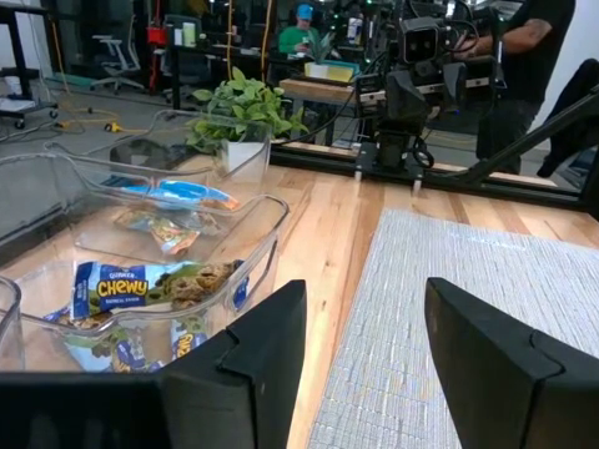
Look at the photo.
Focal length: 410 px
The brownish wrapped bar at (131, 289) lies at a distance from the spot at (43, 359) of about 3.1 inches.
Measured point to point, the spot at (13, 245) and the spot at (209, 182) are 11.1 inches apart.
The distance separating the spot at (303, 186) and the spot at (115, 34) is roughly 223.8 inches.
